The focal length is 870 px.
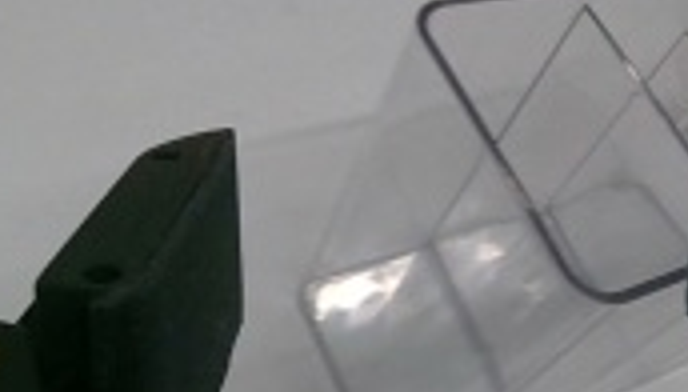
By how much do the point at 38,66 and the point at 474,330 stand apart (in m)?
0.153

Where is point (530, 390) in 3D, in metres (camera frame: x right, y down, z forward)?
(0.034, 0.035, 0.156)

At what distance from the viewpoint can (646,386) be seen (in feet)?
0.777

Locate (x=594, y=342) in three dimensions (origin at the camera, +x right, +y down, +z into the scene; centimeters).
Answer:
(4.1, 2.4, 13.9)

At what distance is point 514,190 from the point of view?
0.133 metres

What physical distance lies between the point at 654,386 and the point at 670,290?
0.399ft

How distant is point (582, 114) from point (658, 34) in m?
0.024

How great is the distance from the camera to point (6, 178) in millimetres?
226

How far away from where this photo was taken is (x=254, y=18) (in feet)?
0.910

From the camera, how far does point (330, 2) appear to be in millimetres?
289

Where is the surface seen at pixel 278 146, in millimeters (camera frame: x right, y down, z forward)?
(-18, -14, 252)

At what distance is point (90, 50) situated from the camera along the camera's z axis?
0.255 meters

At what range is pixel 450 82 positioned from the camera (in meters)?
0.138

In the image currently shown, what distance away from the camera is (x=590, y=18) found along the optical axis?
170 millimetres

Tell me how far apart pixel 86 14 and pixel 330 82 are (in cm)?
7.5

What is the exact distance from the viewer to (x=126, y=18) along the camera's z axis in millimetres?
265
